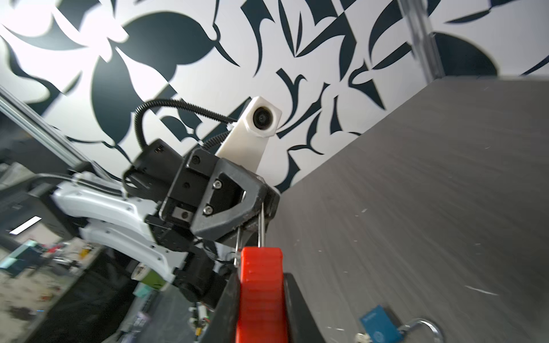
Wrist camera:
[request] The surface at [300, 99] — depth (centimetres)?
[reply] 61.0
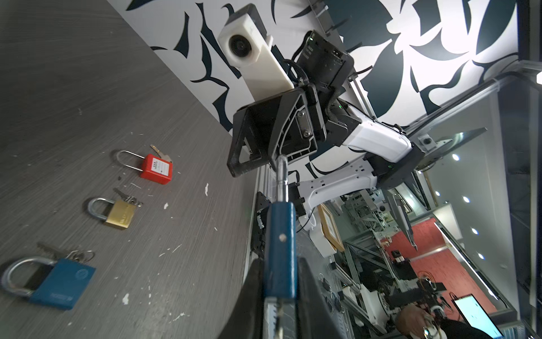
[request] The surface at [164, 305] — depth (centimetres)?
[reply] 26.8
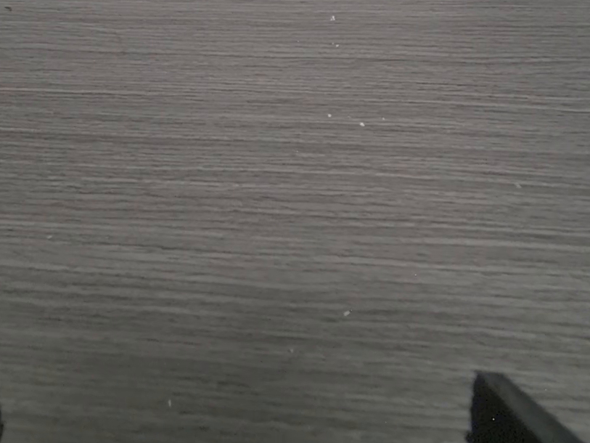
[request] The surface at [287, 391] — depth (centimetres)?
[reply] 17.0
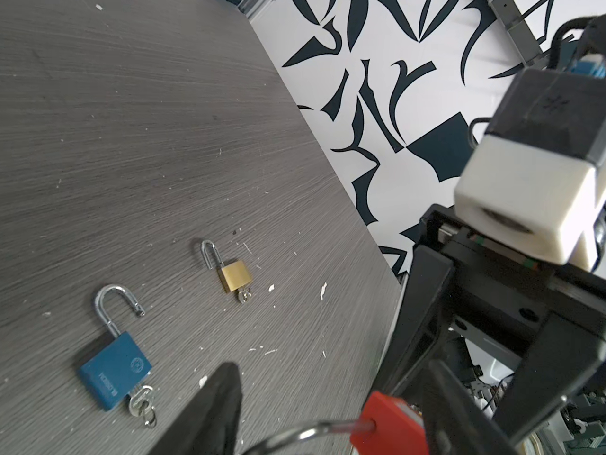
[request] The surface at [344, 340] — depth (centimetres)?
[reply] 49.7
